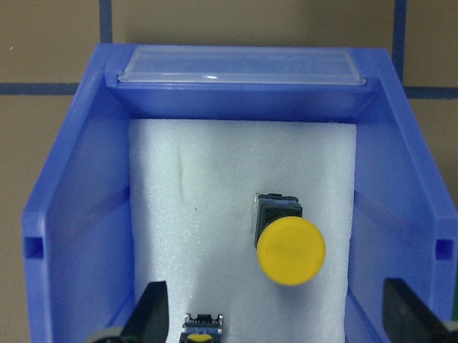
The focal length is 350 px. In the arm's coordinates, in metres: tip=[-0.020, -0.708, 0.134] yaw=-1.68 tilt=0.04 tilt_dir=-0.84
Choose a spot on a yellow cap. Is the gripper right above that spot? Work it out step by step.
Yellow cap: at (291, 247)
Where the gripper would land: (266, 260)
Gap right in the picture ≈ 0.014 m
Gap up in the picture ≈ 0.007 m
Picture right, in the arm's axes = (cos(yaw), sin(yaw)) = (cos(-1.68), sin(-1.68)) = (-0.109, -0.994)
Picture up, in the arm's axes = (-sin(yaw), cos(yaw)) = (0.994, -0.109)
Move = gap right * picture right + gap up * picture up = 0.014 * (-0.109, -0.994) + 0.007 * (0.994, -0.109) = (0.005, -0.015) m
Target = tip + move = (-0.020, -0.708) + (0.005, -0.015) = (-0.015, -0.723) m
Distance to move = sqrt(0.005^2 + (-0.015)^2) = 0.016 m
Lined up (within 0.02 m)? 0.016 < 0.02, so yes
